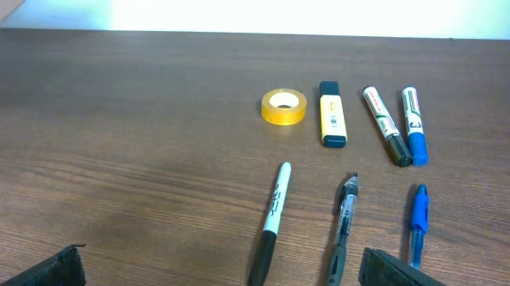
**Question:** If the gripper needs to reach the tape roll, does it go left or right from the camera's viewpoint?
1. right
2. left
**Answer:** 1

**Question:** If a tool sits on the right side of the tape roll in the camera's view and pushes it sideways, will the tape roll move away from the gripper?
1. yes
2. no
**Answer:** 2

